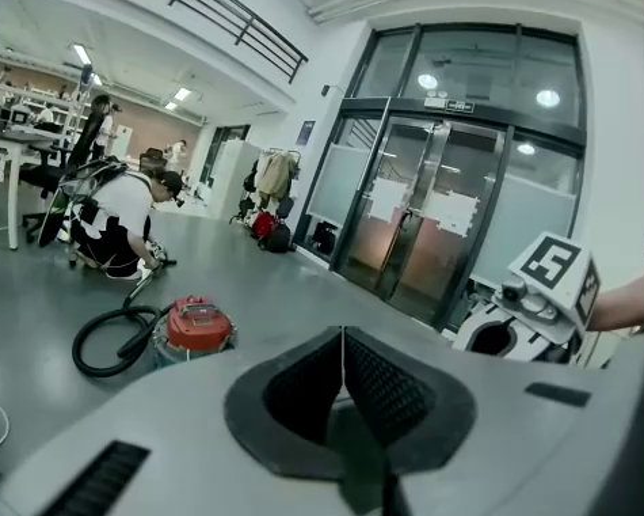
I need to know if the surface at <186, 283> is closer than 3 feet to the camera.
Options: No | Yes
No
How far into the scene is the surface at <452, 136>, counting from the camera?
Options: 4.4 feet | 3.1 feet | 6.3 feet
6.3 feet
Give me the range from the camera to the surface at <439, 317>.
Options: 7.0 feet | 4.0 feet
7.0 feet
